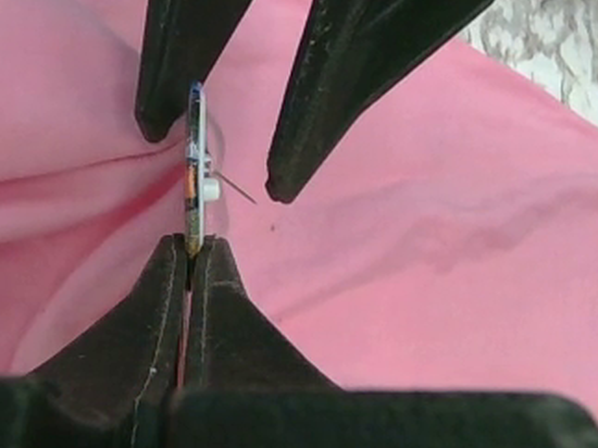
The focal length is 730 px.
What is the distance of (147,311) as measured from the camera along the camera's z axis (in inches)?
4.01

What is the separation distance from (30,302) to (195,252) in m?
0.156

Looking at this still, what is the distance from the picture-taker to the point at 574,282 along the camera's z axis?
0.443 metres

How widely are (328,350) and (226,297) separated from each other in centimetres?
23.0

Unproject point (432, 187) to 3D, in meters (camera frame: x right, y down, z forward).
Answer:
(0.072, -0.020, 0.404)

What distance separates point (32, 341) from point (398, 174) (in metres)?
0.213

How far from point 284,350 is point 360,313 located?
0.859 feet

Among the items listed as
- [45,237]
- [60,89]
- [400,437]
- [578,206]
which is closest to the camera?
[400,437]

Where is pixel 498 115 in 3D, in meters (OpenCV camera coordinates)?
(0.122, -0.067, 0.455)

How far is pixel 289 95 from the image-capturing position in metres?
0.147

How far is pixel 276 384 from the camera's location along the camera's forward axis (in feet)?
0.261

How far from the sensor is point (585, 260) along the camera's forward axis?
17.92 inches

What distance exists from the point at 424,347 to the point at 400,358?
0.017 m

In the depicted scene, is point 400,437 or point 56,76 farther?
point 56,76

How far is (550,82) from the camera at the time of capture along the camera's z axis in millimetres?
507

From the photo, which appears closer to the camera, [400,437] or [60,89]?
[400,437]

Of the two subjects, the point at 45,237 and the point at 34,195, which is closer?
the point at 34,195

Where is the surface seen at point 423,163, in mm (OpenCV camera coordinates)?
(67, -34, 406)

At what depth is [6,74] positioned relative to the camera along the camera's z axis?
20.3cm

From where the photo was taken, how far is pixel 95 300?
0.267m

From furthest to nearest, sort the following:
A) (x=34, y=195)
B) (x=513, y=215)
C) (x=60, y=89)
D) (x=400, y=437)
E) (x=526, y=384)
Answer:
(x=513, y=215) > (x=526, y=384) > (x=34, y=195) > (x=60, y=89) > (x=400, y=437)

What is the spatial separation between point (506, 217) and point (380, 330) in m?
0.121

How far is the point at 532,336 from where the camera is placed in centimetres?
40.8
